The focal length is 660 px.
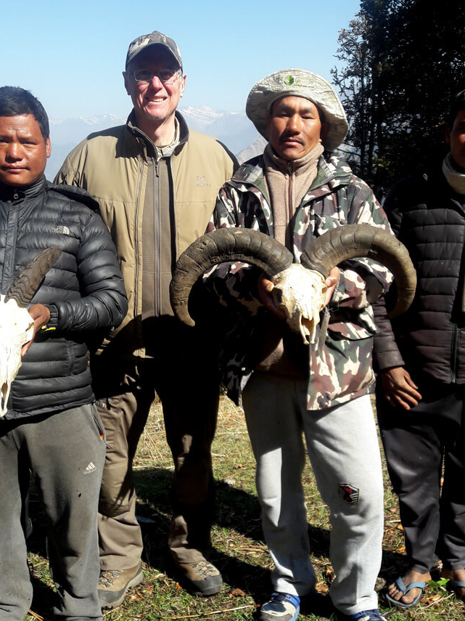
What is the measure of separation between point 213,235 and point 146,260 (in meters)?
0.86

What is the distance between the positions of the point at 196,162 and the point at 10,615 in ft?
9.36

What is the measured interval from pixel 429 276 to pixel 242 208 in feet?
3.84

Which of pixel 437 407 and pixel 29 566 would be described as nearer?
pixel 437 407

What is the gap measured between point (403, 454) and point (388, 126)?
871 cm

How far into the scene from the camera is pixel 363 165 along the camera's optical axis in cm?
1202

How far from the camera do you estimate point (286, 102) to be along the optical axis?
139 inches

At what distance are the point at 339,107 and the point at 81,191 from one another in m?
1.49

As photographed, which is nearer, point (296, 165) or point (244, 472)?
point (296, 165)

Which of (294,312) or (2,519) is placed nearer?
(294,312)

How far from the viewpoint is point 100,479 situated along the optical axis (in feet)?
12.2

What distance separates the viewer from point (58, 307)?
10.9 feet

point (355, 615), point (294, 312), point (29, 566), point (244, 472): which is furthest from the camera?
point (244, 472)

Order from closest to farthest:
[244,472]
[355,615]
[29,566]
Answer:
[355,615] → [29,566] → [244,472]

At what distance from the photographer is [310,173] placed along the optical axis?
11.8 feet

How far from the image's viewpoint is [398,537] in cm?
500

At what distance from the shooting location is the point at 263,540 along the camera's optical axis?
5142 mm

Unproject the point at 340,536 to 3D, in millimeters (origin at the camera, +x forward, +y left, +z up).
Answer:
(3600, -592, -1233)

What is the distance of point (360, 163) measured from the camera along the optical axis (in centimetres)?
1214

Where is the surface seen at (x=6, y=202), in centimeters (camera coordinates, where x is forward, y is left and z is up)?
(358, 119, 57)

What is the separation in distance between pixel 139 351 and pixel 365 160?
923cm

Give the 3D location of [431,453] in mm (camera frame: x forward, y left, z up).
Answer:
(4063, -1234, -886)

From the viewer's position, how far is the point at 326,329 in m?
3.34
